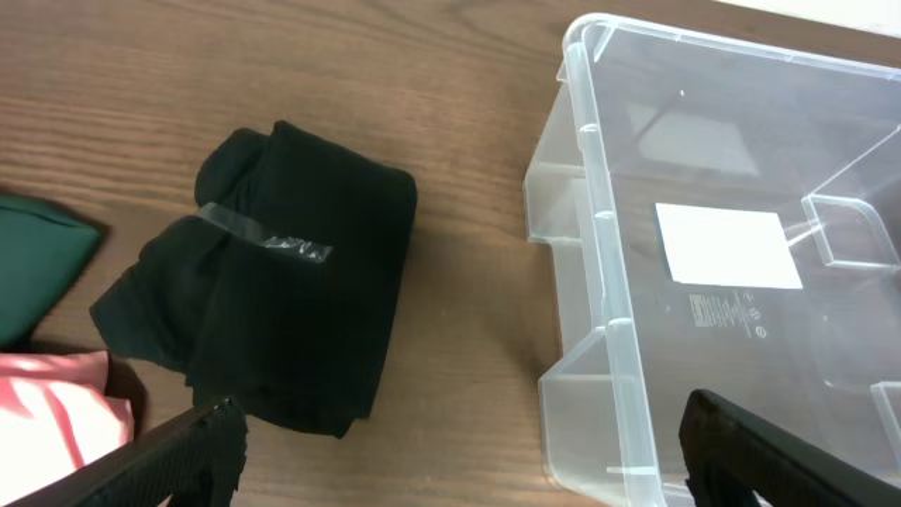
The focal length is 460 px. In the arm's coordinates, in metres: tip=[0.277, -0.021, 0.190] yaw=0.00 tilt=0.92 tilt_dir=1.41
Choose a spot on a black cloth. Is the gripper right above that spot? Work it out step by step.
Black cloth: at (263, 321)
Going straight down, the gripper lands at: (380, 454)
Offset right in the image ~ -0.069 m
Offset up in the image ~ 0.061 m
Image right, in the arm's axes = (cos(yaw), sin(yaw)) = (cos(0.00), sin(0.00)) = (1.000, 0.000)
Image up, in the arm's axes = (-sin(yaw), cos(yaw)) = (0.000, 1.000)
Move = offset right * image right + offset up * image up = -0.069 * (1.000, 0.000) + 0.061 * (0.000, 1.000) = (-0.069, 0.061) m
Target = tip + move = (0.277, -0.021) + (-0.069, 0.061) = (0.208, 0.040) m
Length of the move = sqrt((-0.069)**2 + 0.061**2) = 0.092 m
Lined up (within 0.02 m)? 0.092 >= 0.02, so no
